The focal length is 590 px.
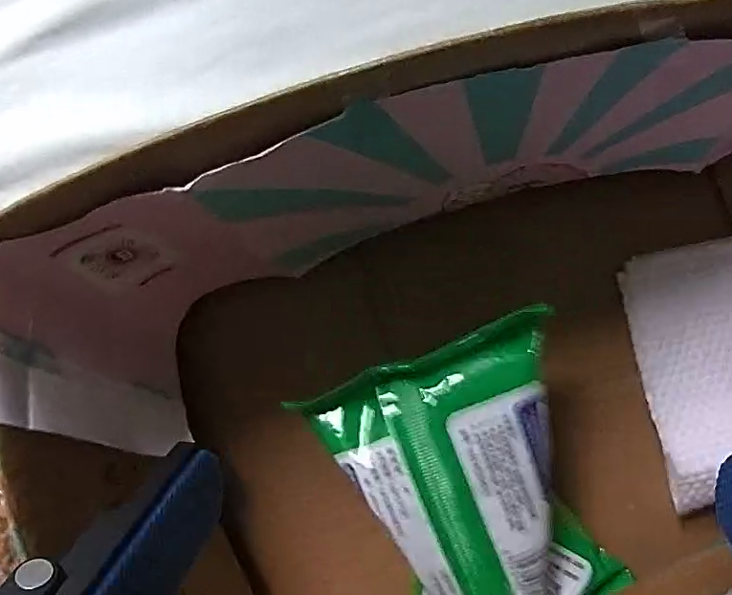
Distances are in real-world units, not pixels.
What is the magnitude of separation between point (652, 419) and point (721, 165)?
0.098 metres

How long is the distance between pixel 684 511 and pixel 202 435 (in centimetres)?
17.1

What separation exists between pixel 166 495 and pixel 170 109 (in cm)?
18.0

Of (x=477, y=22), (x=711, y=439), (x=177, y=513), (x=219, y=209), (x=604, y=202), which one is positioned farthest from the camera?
(x=477, y=22)

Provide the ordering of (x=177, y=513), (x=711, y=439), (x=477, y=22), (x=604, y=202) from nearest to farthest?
(x=177, y=513)
(x=711, y=439)
(x=604, y=202)
(x=477, y=22)

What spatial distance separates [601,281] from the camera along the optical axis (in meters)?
0.191

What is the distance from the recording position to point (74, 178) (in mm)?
120

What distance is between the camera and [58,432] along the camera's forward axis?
13.7cm

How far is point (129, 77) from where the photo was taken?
0.775 feet

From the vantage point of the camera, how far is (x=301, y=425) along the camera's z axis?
0.656ft

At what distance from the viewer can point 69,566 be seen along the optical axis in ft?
0.258

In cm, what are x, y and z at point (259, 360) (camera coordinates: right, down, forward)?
(-3.8, 2.2, 20.5)

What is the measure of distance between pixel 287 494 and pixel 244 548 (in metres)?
0.028

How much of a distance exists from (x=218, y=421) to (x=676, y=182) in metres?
0.186

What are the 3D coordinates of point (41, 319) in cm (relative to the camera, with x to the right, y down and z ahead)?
(-8.8, 0.6, 14.2)

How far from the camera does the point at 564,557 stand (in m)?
0.168

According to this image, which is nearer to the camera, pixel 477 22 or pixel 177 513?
pixel 177 513

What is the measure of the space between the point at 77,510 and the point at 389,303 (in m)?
0.121

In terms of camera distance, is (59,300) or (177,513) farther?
(59,300)

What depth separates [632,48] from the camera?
113 mm

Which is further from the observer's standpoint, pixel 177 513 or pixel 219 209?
pixel 219 209

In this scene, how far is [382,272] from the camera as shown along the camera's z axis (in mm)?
203

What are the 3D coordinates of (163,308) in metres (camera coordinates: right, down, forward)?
(-0.069, 0.004, 0.191)
